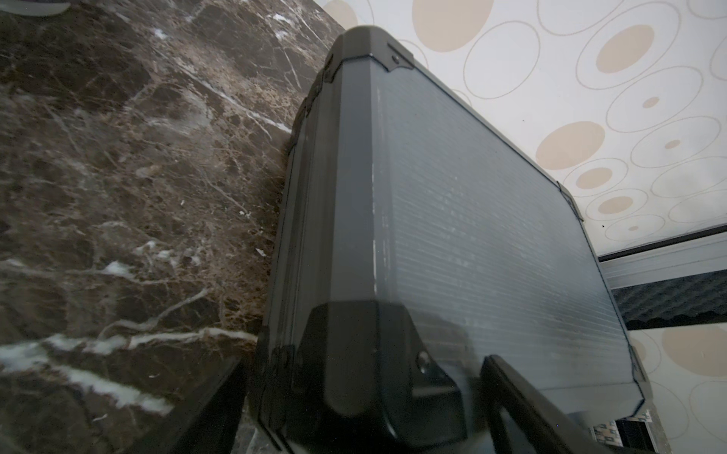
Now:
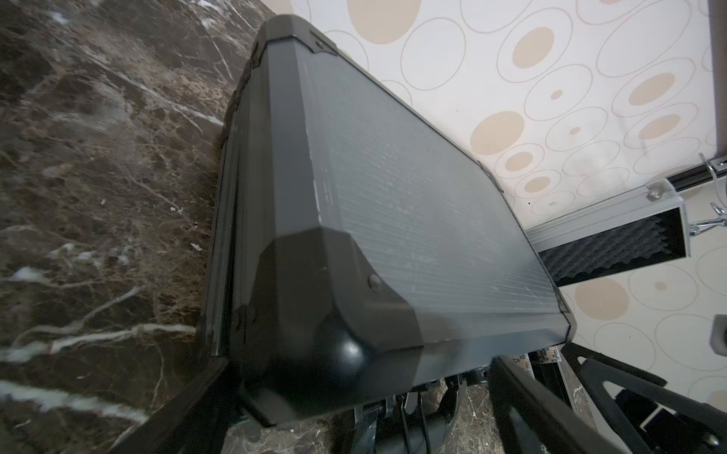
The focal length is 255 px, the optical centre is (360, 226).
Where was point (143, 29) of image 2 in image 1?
[226, 42]
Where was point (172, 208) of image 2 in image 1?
[241, 212]
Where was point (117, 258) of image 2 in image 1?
[191, 258]
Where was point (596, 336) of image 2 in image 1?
[692, 396]
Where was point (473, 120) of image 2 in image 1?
[541, 131]
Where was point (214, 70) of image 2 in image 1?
[284, 79]
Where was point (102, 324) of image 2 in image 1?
[173, 324]
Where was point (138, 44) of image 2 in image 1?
[221, 56]
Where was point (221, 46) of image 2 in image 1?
[291, 57]
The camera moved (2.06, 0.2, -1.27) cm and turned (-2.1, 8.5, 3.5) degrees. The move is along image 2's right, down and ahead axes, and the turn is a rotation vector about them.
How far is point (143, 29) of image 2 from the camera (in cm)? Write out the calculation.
In image 1: (226, 42)
Lens distortion: small, but non-square pixels can throw off triangulation
Depth by eye: about 20.4 cm
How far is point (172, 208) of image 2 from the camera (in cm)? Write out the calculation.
In image 1: (241, 212)
Lens distortion: small
With the camera's turn undone = (241, 212) rotated by (2.1, -8.5, -3.5) degrees = (190, 210)
Disparity in x = 190 - 172 = 18 px
Pixels from centre = 190 - 360 = -170 px
Depth = (focal length * move right - pixels from centre * move ahead) / disparity = (255 * 2.06 - (-170) * (-1.27)) / 18 = (525.3 - 215.9) / 18 = 309.4 / 18 = 17.2 cm
